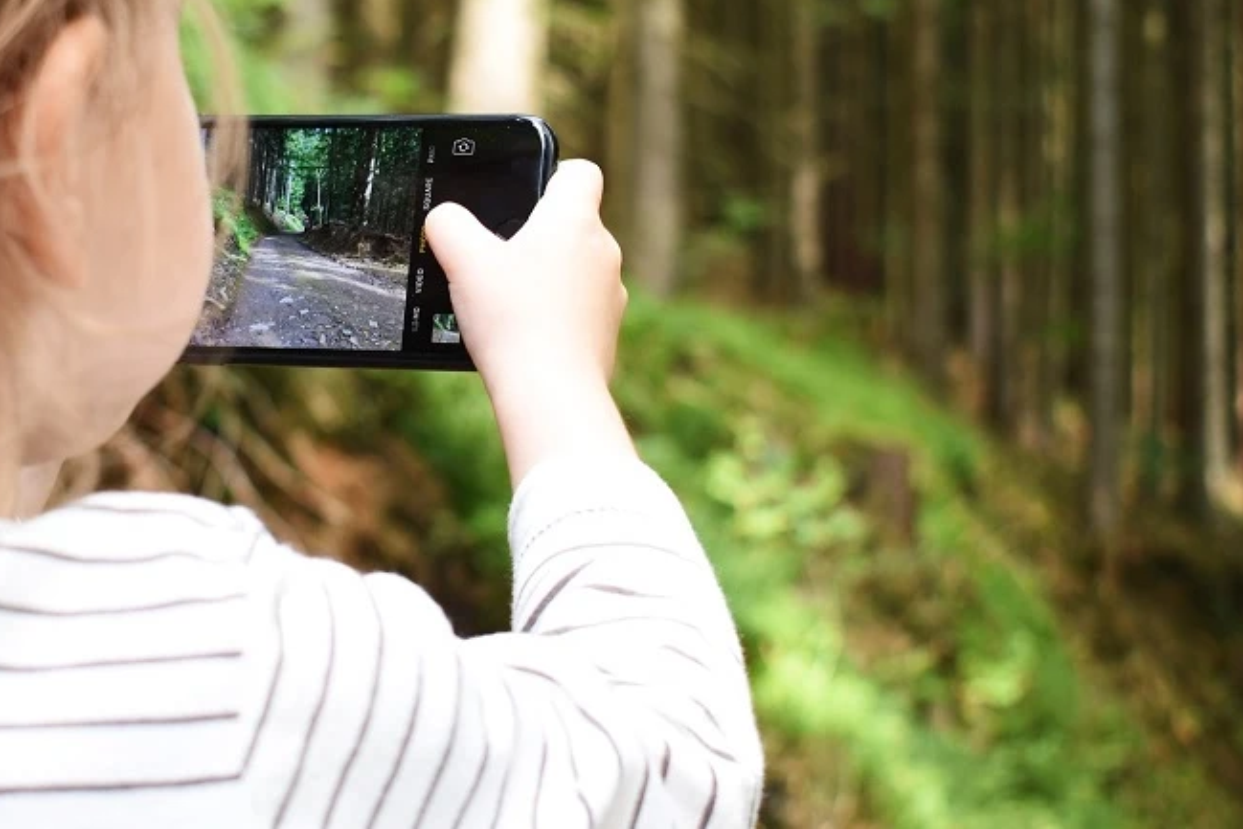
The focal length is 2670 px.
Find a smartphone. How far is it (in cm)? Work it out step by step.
Location: (359, 238)
Edge pixels: (186, 353), (546, 123)
Span in the image = √((546 - 186)² + (353 - 123)²) = 427 px
Real span ≈ 11.8 cm
Distance = focal length × real span / span in the image = 2670 × 11.8 / 427 = 73.8 cm
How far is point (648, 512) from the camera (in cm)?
65.7
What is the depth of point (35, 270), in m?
0.601
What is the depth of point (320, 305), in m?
0.743
